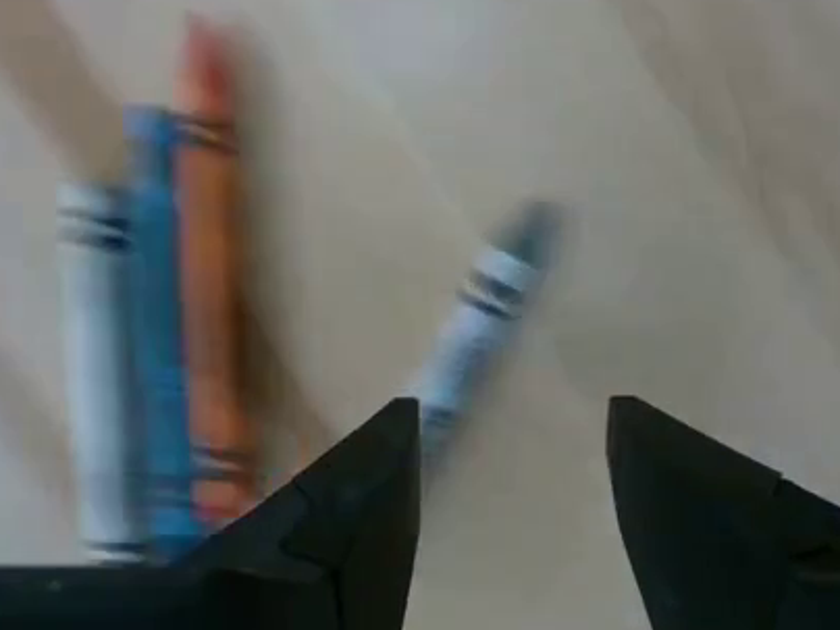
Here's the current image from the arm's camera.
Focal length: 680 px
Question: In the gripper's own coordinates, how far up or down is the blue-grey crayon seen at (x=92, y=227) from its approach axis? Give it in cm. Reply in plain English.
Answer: In the wrist camera image, the vertical offset of the blue-grey crayon seen at (x=92, y=227) from the gripper's pointing line is 2.8 centimetres up.

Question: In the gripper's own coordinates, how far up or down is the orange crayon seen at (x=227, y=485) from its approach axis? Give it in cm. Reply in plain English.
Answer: In the wrist camera image, the vertical offset of the orange crayon seen at (x=227, y=485) from the gripper's pointing line is 2.0 centimetres down.

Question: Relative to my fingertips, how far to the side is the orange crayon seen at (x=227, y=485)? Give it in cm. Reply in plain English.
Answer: With respect to the gripper tips, the lateral displacement of the orange crayon seen at (x=227, y=485) is 5.5 centimetres to the left.

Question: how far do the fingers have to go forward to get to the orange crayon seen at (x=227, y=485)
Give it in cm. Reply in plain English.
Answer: Counting only the direction the gripper points, the orange crayon seen at (x=227, y=485) is ahead of the jaw tips by 1.4 centimetres.

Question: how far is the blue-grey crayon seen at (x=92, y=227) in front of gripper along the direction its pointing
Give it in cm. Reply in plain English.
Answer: Counting only the direction the gripper points, the blue-grey crayon seen at (x=92, y=227) is ahead of the jaw tips by 2.6 centimetres.

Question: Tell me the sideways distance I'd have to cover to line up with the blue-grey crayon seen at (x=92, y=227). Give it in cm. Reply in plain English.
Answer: The left/right displacement of the blue-grey crayon seen at (x=92, y=227) relative to the tool tip is 7.8 centimetres to the left.

